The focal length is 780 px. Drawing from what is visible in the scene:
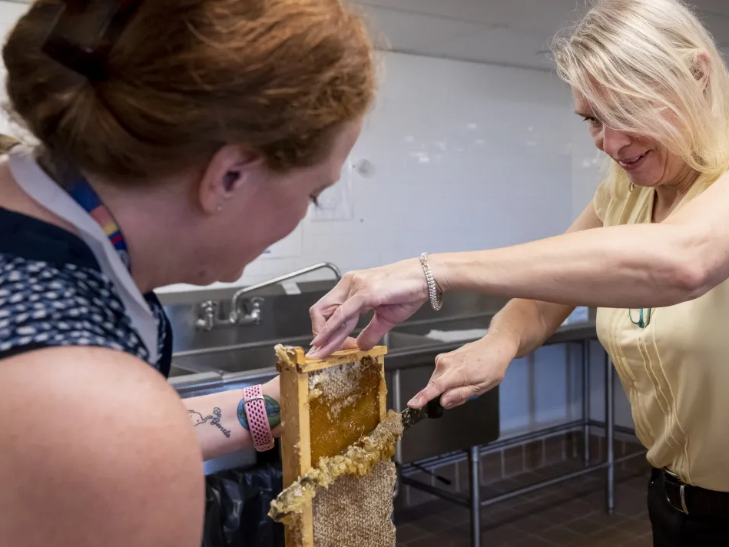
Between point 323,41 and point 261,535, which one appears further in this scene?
point 261,535

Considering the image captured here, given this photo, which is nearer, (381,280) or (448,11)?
(381,280)

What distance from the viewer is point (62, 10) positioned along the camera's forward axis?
0.65 metres

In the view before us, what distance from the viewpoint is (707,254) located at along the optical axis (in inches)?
40.7

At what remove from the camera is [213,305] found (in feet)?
10.3

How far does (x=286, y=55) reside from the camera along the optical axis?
2.17 ft

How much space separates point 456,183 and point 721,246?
10.1 feet

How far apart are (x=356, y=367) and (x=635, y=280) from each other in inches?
17.0

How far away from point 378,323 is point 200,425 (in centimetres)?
32

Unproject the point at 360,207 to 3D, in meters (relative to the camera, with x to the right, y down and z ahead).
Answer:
(-0.02, -0.32, 3.75)

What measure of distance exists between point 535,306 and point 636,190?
0.31 meters

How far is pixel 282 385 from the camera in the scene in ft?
3.63

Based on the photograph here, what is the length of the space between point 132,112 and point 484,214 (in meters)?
3.69

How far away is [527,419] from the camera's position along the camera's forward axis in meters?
4.29

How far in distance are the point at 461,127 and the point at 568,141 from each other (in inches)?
35.9

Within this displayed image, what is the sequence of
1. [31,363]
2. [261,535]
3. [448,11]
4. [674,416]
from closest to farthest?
1. [31,363]
2. [674,416]
3. [261,535]
4. [448,11]

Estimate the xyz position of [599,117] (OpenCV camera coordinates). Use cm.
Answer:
(43, -28, 139)

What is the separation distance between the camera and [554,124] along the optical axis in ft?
15.0

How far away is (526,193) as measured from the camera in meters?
4.43

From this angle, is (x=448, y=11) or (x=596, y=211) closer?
(x=596, y=211)

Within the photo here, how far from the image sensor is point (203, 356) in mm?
3111

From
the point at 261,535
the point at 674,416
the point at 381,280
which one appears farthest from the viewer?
the point at 261,535

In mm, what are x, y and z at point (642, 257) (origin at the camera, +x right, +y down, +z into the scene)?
(378, -21, 1041)
